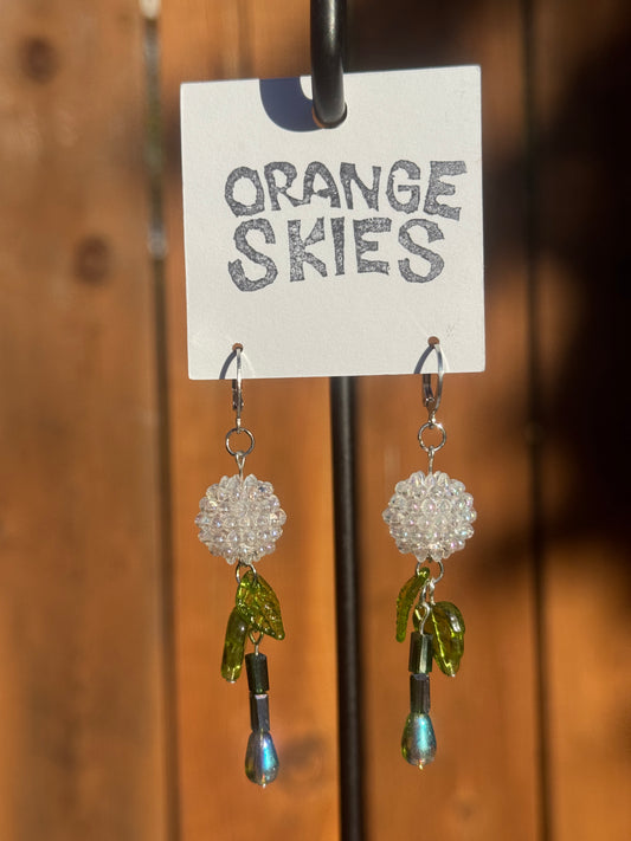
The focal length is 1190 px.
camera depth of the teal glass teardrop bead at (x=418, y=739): 21 centimetres
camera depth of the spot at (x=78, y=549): 27 centimetres
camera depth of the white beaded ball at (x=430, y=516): 20 centimetres
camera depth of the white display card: 21 centimetres
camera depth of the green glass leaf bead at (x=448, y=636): 21 centimetres
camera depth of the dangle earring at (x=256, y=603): 21 centimetres
